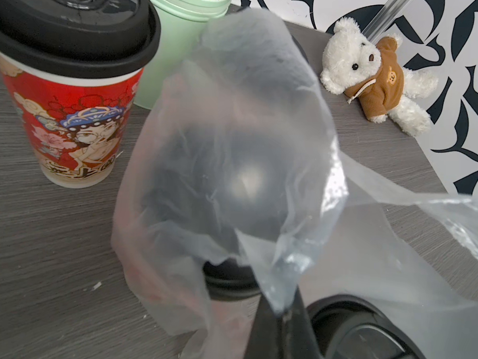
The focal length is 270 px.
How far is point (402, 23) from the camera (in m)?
0.78
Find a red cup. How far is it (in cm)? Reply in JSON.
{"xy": [58, 6], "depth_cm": 12.8}
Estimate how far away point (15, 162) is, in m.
0.24
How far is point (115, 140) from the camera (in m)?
0.22
